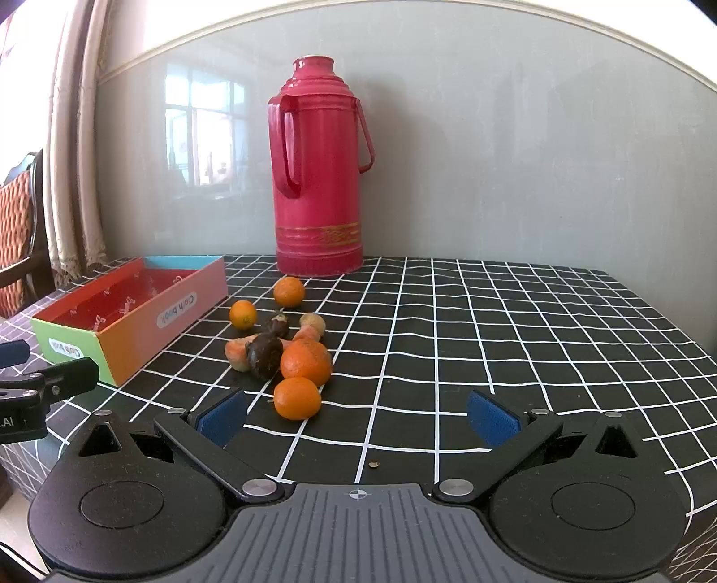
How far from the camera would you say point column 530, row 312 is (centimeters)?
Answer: 38.7 cm from the camera.
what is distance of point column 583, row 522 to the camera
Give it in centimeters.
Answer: I'd estimate 3.8 cm.
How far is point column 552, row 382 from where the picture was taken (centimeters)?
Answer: I'd say 25.3 cm.
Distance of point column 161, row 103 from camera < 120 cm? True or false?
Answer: True
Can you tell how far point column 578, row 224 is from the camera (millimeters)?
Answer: 537 mm or so.
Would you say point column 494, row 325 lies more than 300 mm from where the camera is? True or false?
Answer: True
